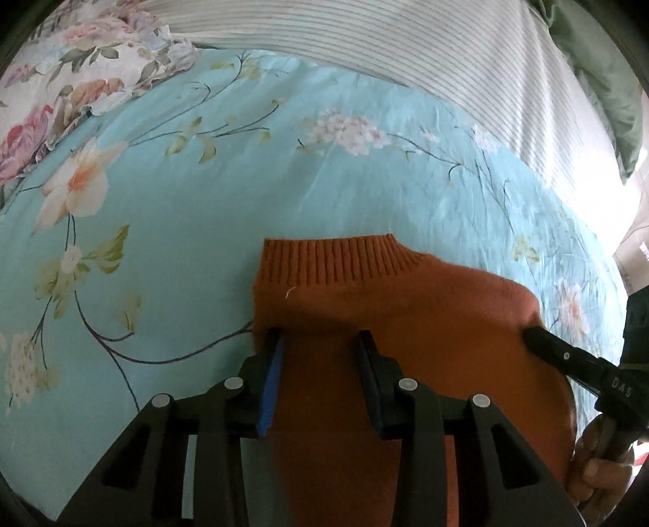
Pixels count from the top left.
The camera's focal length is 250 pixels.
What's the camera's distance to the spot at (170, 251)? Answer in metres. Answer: Around 0.123 metres.
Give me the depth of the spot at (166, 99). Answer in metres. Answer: Around 0.172 metres.
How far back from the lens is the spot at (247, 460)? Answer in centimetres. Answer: Around 8.9 centimetres.
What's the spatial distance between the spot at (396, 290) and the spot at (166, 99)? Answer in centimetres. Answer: Around 27.5 centimetres.
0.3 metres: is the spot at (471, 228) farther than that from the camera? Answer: No.
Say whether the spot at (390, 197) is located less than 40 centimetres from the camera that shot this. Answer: Yes.
